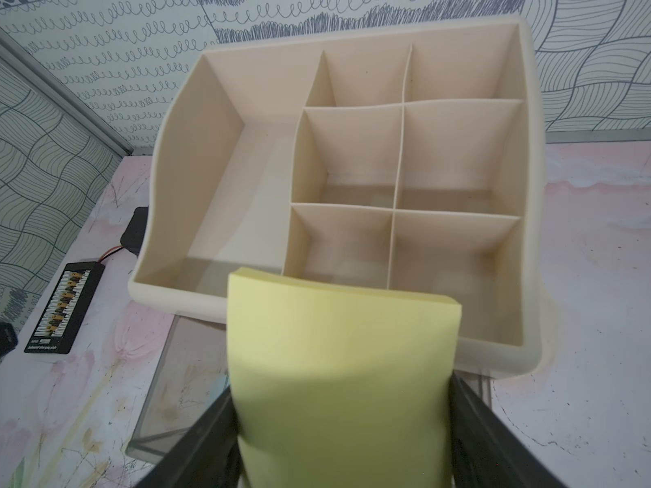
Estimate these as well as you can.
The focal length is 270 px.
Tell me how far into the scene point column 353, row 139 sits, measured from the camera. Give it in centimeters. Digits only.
15.2
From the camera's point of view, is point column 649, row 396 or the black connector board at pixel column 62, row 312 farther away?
black connector board at pixel column 62, row 312
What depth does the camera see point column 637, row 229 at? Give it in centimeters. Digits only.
33.1
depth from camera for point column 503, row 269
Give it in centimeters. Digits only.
12.6
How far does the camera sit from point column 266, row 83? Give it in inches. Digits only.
7.6
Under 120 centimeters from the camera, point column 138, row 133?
Yes
